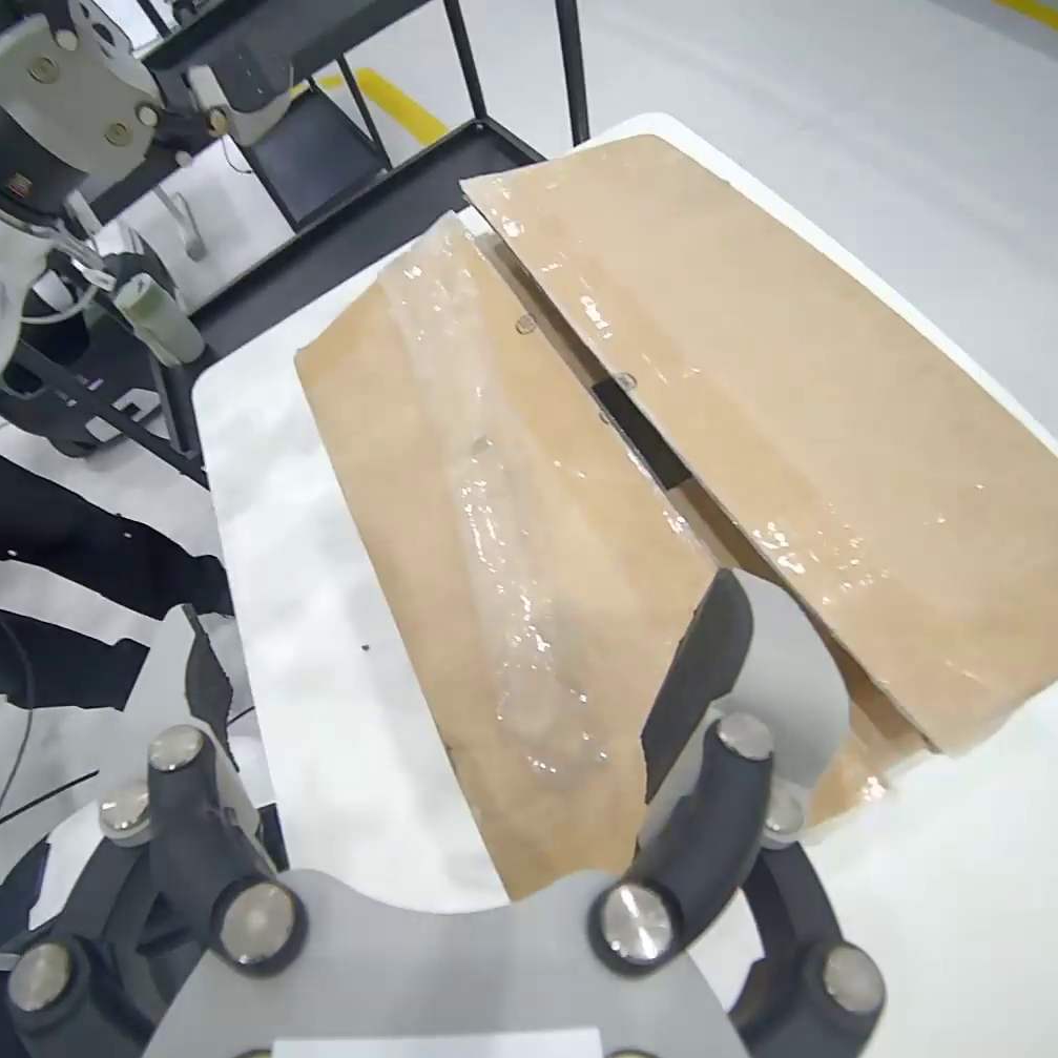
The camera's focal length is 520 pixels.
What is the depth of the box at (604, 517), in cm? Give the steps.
Real size ≈ 24.6 cm
Edge pixels: (390, 605), (963, 372)
Size in the image = sqrt((963 - 390)^2 + (605 - 372)^2) = 619 px
Depth = focal length * real size / size in the image = 520 * 24.6 / 619 = 20.7 cm
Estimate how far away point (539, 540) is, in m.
0.203
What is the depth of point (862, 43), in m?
1.252
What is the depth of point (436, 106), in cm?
155.5
